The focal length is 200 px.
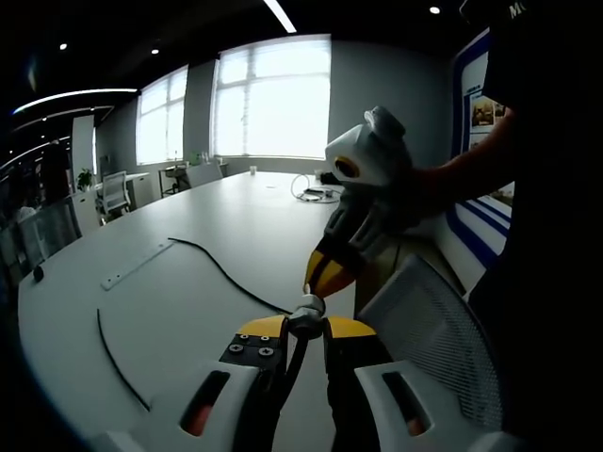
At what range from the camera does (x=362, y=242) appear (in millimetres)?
186

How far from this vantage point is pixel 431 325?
0.192m

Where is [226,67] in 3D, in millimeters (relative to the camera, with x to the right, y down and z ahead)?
(-1241, -2565, 2227)

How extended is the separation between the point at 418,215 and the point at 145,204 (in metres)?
3.928

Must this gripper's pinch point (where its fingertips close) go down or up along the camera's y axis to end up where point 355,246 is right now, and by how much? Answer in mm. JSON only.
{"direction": "up", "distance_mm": 41}

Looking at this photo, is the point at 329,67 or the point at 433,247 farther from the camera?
the point at 433,247

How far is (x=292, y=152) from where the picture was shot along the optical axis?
8.301ft

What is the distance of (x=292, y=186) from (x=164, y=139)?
11.242ft

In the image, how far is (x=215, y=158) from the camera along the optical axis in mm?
2783

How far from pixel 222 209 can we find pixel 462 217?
6.841 ft

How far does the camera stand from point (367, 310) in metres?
0.326

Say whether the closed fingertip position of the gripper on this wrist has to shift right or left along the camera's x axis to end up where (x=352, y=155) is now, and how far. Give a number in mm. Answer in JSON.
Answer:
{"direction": "right", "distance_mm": 40}

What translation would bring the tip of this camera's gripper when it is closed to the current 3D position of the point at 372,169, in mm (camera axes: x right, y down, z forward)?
(57, -110, 50)

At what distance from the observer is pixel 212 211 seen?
2.828ft

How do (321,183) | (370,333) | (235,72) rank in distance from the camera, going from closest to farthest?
(370,333)
(321,183)
(235,72)

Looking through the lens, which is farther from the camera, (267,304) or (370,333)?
(267,304)

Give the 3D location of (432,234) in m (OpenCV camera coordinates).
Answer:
(1.761, 0.081, 2.334)

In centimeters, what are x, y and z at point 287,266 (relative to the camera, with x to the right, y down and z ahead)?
(-4.2, 9.8, 49.8)

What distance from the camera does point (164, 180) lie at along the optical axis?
2.891 metres

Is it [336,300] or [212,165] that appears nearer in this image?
[336,300]

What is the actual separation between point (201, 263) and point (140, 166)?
186.54 inches

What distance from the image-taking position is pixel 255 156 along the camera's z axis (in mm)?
2614

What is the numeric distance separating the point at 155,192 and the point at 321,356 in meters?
4.040

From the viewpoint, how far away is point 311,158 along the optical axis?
2.433 m

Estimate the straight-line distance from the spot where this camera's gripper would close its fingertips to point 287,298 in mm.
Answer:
291

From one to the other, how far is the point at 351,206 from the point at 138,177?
3.814 metres

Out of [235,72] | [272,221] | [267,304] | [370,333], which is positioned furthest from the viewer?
[235,72]
